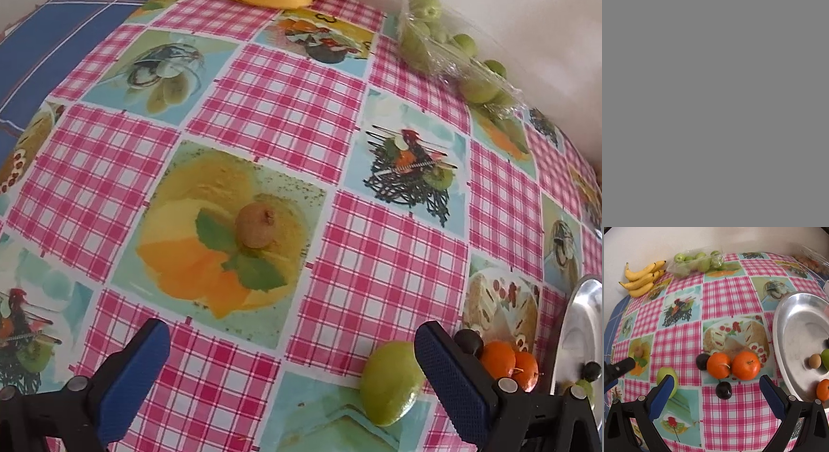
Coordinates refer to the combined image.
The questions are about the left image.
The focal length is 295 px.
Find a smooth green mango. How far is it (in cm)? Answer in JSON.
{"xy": [391, 382], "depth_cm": 13.9}
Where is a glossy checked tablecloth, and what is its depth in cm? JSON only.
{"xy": [381, 262], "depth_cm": 19.4}
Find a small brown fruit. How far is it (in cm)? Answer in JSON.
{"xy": [255, 226], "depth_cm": 16.6}
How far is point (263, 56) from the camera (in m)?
0.236
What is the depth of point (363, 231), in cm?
19.9
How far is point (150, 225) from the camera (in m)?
0.175
